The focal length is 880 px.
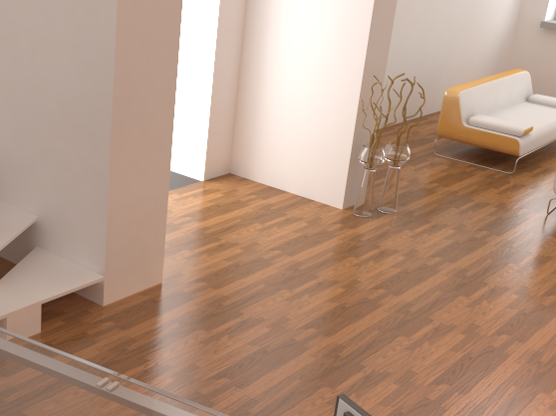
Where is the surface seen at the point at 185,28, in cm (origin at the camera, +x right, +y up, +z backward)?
(-74, 143, -705)

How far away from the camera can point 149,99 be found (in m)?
4.77

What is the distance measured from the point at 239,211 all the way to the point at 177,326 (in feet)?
6.55

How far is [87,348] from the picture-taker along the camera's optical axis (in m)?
4.45

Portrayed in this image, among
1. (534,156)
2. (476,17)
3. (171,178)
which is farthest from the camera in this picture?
(476,17)

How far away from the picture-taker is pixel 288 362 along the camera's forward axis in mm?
4578

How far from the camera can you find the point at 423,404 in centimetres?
436

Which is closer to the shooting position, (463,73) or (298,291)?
(298,291)

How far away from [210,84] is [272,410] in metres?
3.52

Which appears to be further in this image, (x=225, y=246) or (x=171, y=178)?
(x=171, y=178)

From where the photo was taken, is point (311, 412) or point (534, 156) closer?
point (311, 412)

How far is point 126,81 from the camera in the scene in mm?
4576

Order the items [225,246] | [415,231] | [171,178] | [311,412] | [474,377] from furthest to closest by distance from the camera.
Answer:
[171,178] > [415,231] > [225,246] > [474,377] > [311,412]

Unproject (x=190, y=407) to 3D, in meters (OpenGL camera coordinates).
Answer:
(-0.27, -0.62, -2.71)

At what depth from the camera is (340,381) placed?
446cm

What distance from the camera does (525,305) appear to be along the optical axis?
5.65 meters

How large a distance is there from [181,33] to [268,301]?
277 centimetres

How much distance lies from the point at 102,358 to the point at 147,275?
90cm

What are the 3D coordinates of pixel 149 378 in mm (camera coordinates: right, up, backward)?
(-625, -836, -4257)

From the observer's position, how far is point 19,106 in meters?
4.98

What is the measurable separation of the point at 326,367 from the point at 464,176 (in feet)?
13.4

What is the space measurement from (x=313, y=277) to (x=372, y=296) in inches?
15.9

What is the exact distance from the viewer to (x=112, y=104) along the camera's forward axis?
179 inches
